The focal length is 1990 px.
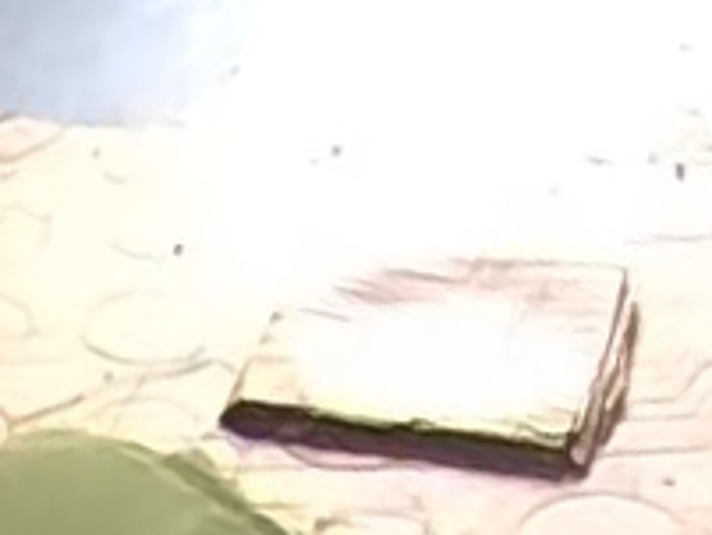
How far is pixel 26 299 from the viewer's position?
5.553 feet

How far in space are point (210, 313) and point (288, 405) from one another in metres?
0.282

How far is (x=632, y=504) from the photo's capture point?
4.660 feet

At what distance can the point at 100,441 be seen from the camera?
1.473 metres

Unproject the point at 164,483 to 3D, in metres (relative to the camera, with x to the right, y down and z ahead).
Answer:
(-0.134, 0.152, 1.398)

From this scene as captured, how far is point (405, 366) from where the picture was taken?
5.071 ft

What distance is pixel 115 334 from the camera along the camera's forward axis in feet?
5.685

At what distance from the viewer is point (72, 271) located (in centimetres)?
175.5

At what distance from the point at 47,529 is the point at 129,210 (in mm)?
536

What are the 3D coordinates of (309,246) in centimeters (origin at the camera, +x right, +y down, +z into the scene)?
(-4.1, -1.9, 177.6)

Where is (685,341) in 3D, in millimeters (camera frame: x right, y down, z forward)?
(261, 59, 1583)

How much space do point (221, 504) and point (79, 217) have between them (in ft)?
1.636

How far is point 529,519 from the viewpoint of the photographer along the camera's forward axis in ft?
4.588

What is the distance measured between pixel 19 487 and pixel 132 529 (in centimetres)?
8.8

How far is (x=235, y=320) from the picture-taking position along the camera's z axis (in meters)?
1.753

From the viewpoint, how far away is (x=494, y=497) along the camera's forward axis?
141.9 centimetres
